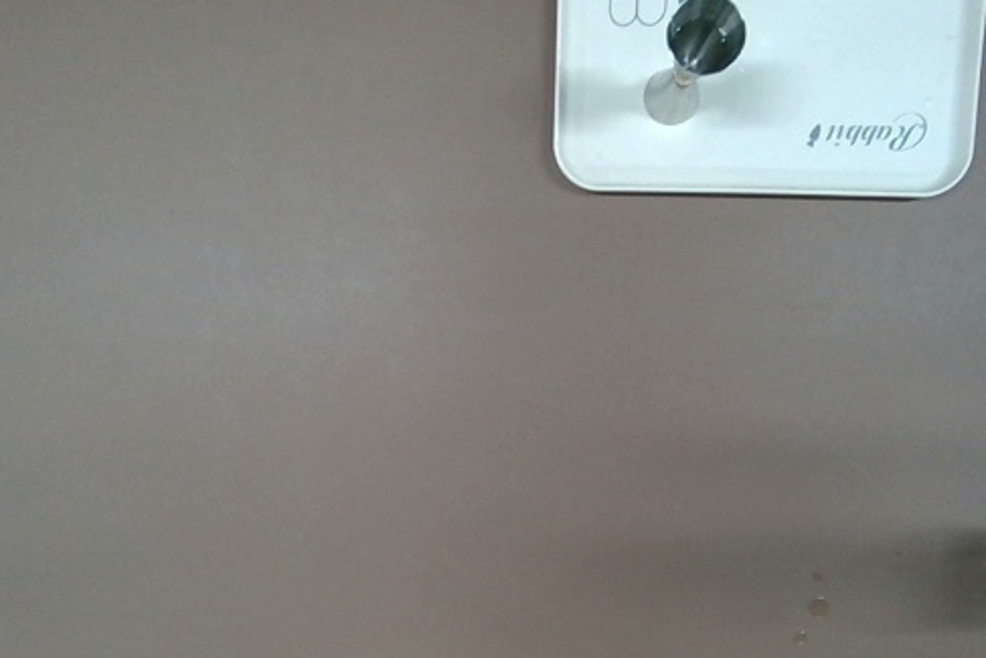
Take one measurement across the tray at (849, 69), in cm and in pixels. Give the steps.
Physical size ≈ 31.2 cm
Opposite edges: (555, 72), (980, 72)
Size in the image = 980 - 555 = 425 px
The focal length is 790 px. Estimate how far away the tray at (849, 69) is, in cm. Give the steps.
Depth = focal length · physical size / size in the image = 790 · 31.2 / 425 = 58.0 cm
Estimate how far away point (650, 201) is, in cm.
59.1
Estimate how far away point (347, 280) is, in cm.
60.4
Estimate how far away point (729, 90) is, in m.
0.58
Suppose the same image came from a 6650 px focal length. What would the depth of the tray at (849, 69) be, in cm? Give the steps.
Depth = focal length · physical size / size in the image = 6650 · 31.2 / 425 = 488.2 cm
